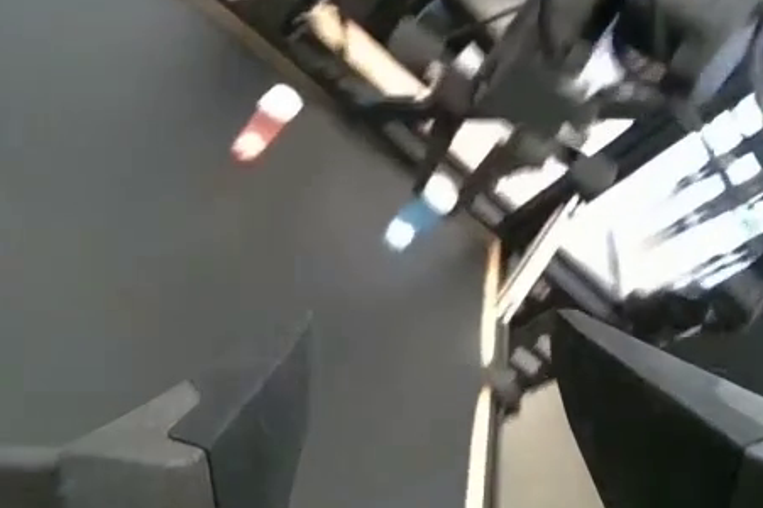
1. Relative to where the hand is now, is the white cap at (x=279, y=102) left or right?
left
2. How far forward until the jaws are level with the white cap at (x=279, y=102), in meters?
0.335 m
